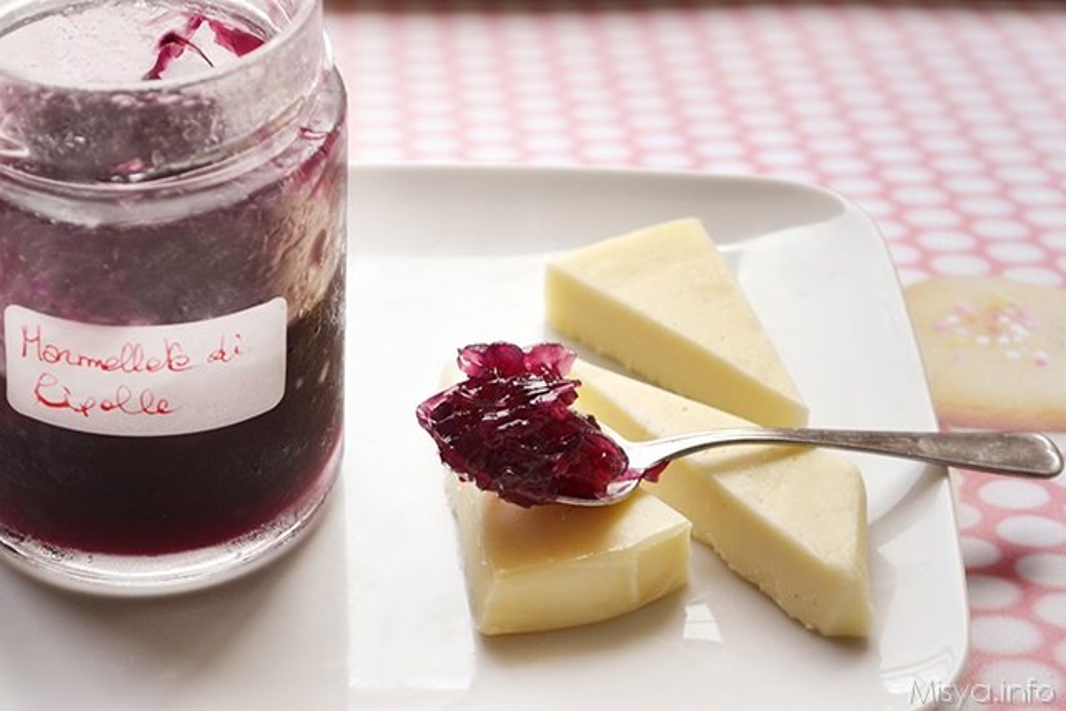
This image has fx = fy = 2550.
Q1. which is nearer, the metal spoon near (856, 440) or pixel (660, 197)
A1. Checking the metal spoon near (856, 440) against pixel (660, 197), the one with less depth is the metal spoon near (856, 440).

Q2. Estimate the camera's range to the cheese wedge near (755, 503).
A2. From where the picture was taken, the cheese wedge near (755, 503) is about 55.5cm away.

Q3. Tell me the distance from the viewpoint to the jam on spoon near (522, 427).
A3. The z-distance from the camera to the jam on spoon near (522, 427) is 54.7cm.

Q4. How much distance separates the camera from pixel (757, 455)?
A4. The estimated depth of pixel (757, 455) from the camera is 56.8cm.

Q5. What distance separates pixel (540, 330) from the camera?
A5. Looking through the camera, pixel (540, 330) is about 63.7cm away.

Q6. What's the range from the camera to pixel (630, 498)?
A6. The distance between the lens and pixel (630, 498) is 55.1cm.

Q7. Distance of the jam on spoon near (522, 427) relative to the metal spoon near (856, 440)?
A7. The distance separating the metal spoon near (856, 440) and the jam on spoon near (522, 427) is roughly 8.0cm.

